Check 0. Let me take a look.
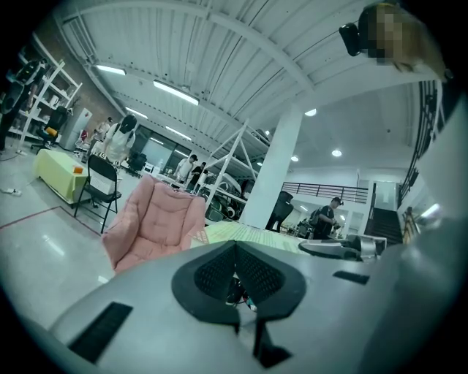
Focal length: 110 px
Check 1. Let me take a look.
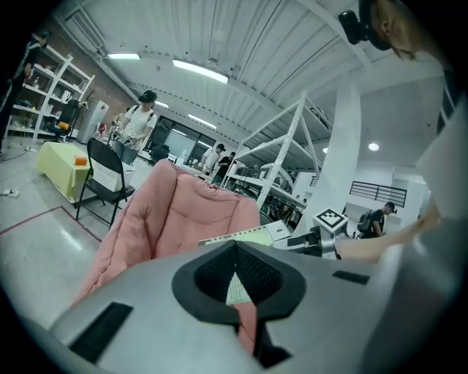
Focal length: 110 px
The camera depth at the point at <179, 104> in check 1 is 11 feet.
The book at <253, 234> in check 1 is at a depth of 1 foot.
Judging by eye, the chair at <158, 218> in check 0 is 3 feet from the camera.
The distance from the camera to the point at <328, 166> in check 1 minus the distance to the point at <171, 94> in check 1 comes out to -8 feet.
